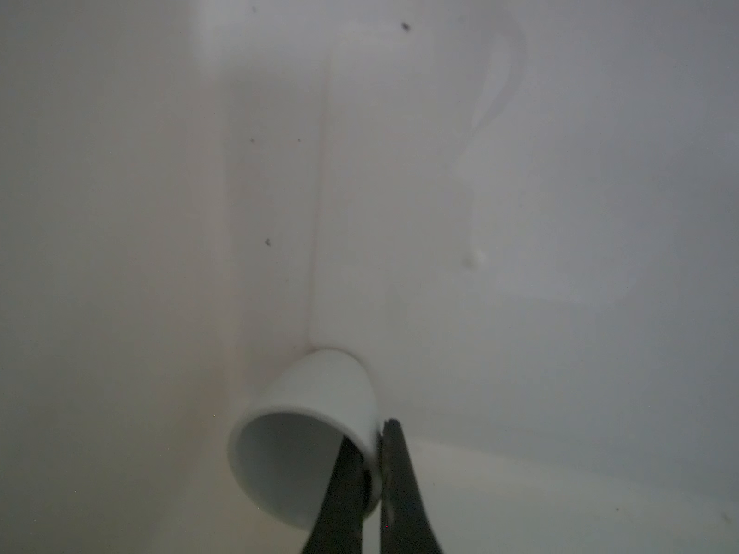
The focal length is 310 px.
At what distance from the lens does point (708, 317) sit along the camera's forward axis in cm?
9.9

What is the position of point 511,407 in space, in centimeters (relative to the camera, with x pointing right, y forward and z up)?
(5.7, 12.7, -4.9)

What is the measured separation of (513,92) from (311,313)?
8.8 cm

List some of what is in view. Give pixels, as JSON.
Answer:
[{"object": "small white mortar bowl", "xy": [304, 432]}]

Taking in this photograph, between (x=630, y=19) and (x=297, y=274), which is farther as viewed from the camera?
(x=297, y=274)

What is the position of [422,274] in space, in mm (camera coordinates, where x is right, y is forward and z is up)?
(17, 101, 1)

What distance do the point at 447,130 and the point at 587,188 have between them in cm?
4.1

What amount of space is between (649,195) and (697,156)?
0.012 m

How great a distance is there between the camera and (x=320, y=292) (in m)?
0.109

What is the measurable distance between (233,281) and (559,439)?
0.145 m

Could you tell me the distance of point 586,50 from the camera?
0.070m

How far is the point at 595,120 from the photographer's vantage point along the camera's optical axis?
76 mm

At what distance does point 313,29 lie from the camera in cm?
7.2

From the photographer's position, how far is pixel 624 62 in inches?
2.76

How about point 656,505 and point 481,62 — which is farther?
point 656,505

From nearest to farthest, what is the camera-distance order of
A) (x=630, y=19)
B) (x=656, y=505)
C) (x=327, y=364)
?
(x=630, y=19) → (x=327, y=364) → (x=656, y=505)

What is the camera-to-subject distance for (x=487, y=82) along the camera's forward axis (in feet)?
0.243

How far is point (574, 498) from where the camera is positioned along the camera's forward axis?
0.494 ft
